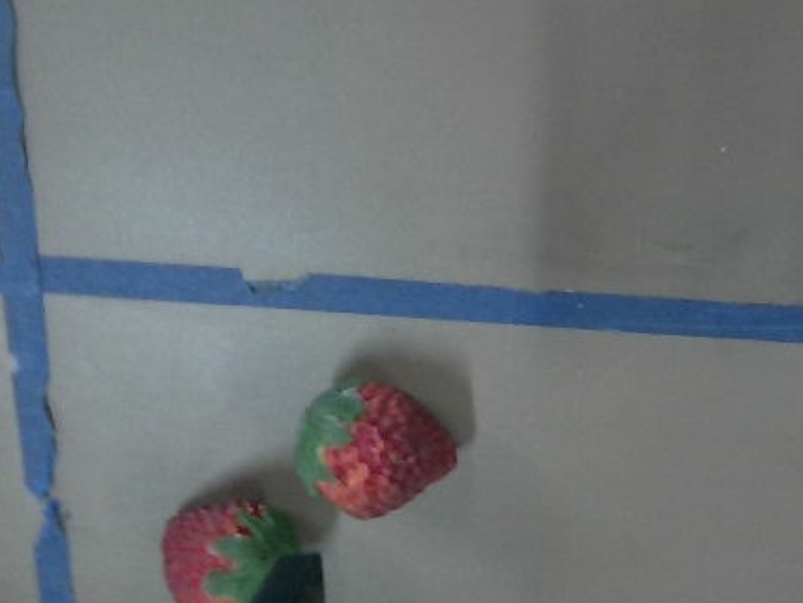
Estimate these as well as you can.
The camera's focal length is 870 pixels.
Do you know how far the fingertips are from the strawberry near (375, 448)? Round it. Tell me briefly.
Distance is 0.06 m.

